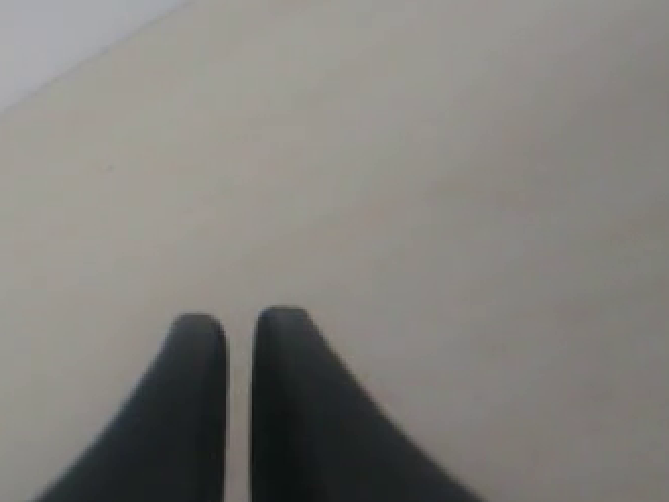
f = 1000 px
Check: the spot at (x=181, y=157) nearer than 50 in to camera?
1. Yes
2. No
1. Yes
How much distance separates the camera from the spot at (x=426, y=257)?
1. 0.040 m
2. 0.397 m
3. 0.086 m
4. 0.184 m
2. 0.397 m
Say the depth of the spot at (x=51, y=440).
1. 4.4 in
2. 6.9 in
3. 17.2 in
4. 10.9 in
3. 17.2 in
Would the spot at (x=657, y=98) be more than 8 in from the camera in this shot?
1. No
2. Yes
2. Yes
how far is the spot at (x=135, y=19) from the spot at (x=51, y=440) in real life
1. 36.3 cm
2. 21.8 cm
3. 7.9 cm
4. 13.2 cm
1. 36.3 cm
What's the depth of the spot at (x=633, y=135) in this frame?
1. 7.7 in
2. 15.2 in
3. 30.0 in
2. 15.2 in
